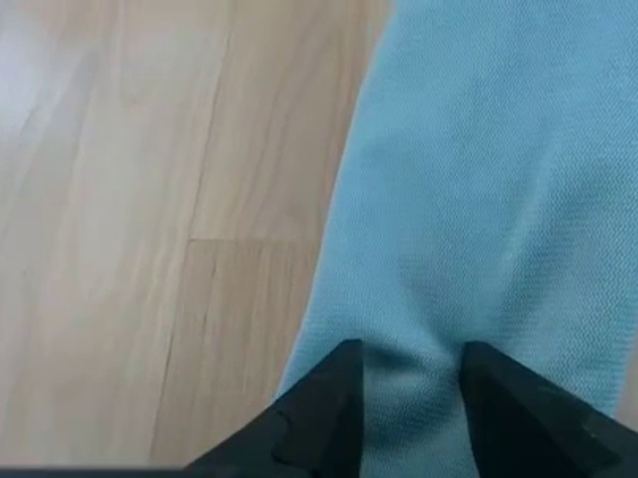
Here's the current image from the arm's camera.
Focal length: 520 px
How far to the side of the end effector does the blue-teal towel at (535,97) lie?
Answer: Right by 29 millimeters
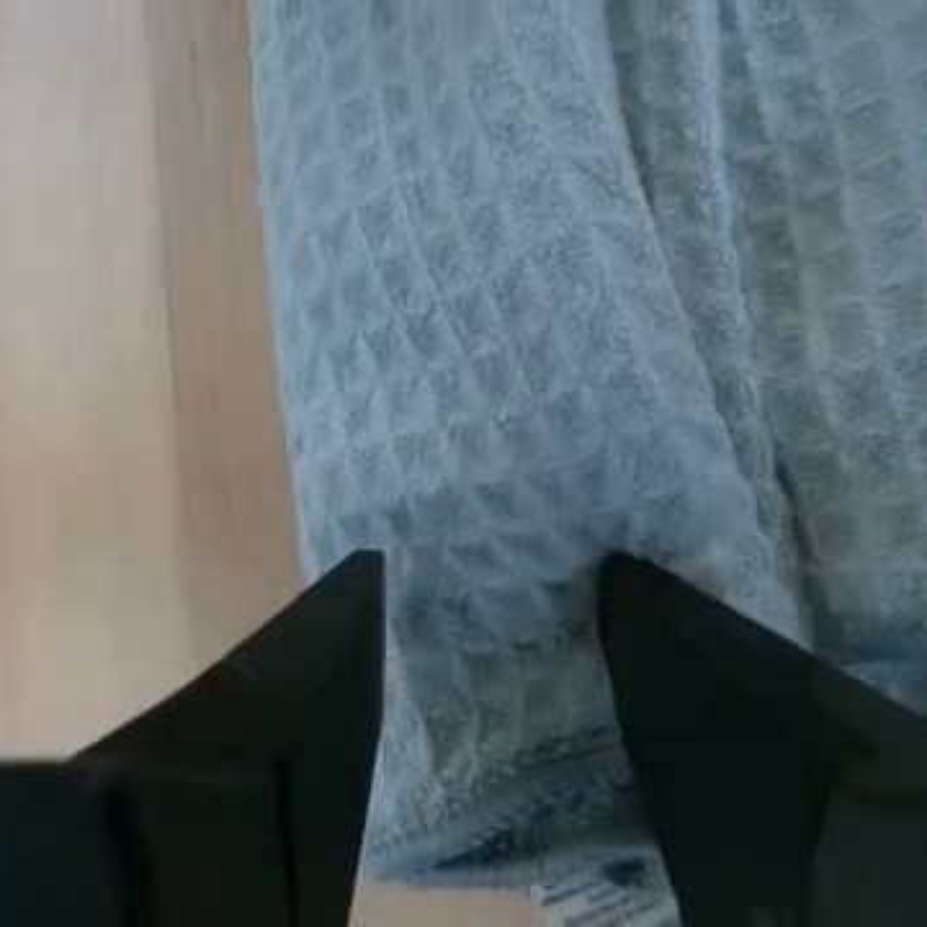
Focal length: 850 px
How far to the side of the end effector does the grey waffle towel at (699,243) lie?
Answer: Right by 23 millimeters
